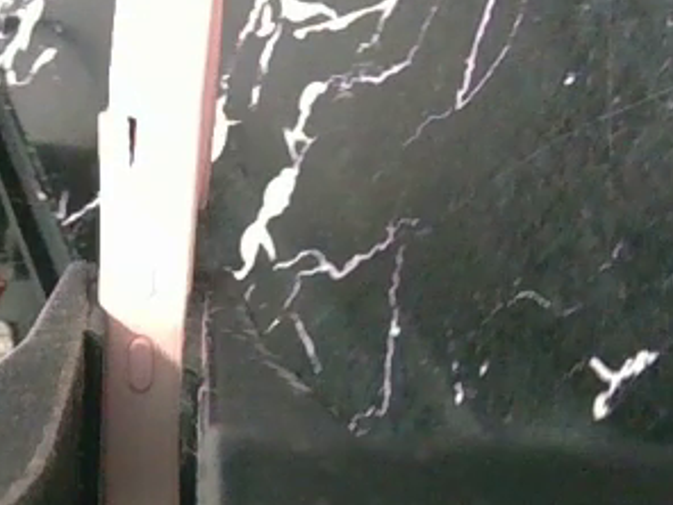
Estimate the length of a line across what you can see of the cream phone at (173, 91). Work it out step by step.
True size: about 1.3 cm
Endpoints: (110, 86), (215, 95)
Apparent size = sqrt((215 - 110)^2 + (95 - 86)^2) = 105 px
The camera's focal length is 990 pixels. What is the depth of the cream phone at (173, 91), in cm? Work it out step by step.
Distance from the camera = focal length * true size / apparent size = 990 * 1.3 / 105 = 12.3 cm
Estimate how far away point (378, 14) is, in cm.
22.5
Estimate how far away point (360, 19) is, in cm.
23.0
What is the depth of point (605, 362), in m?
0.17
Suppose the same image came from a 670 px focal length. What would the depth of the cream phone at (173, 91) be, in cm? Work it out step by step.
Distance from the camera = focal length * true size / apparent size = 670 * 1.3 / 105 = 8.3 cm
